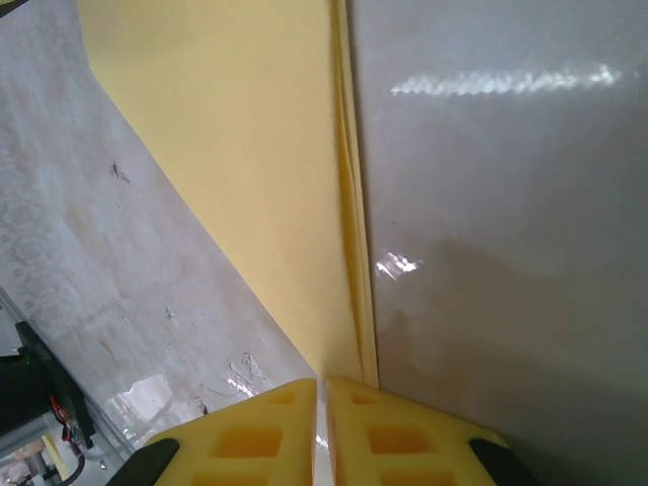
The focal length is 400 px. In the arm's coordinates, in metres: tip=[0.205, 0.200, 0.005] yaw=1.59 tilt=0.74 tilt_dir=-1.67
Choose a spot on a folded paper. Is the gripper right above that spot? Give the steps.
Folded paper: pixel (243, 152)
Going straight down, the gripper lands at: (330, 394)
Offset right in the image ≈ -0.023 m
Offset up in the image ≈ 0.055 m
Image right, in the arm's axes = (cos(yaw), sin(yaw)) = (cos(1.59), sin(1.59)) = (-0.019, 1.000)
Image up, in the arm's axes = (-sin(yaw), cos(yaw)) = (-1.000, -0.019)
Move = offset right · image right + offset up · image up = -0.023 · (-0.019, 1.000) + 0.055 · (-1.000, -0.019) = (-0.055, -0.024) m
Target = tip + move = (0.205, 0.200) + (-0.055, -0.024) = (0.150, 0.176) m
Distance to move = √((-0.055)² + (-0.024)²) = 0.060 m
Lined up (within 0.02 m)? 0.060 ≥ 0.02, so no
